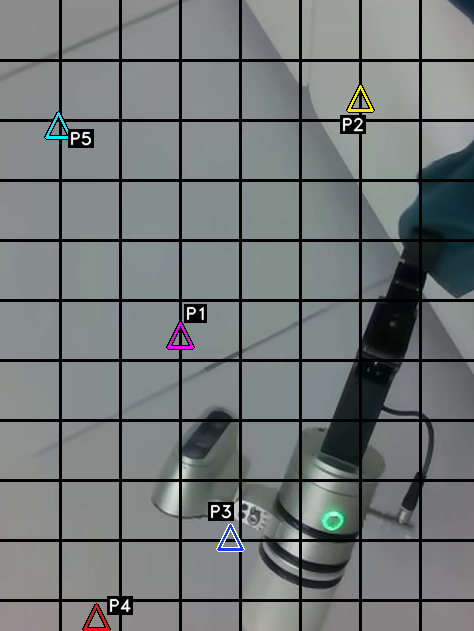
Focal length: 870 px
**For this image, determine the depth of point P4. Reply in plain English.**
The camera is 33.2 in from point P4.

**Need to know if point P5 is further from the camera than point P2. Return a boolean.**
true

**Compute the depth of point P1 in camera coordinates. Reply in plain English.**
36.4 in from the camera.

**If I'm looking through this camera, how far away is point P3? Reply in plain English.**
Approximately 34.3 in.

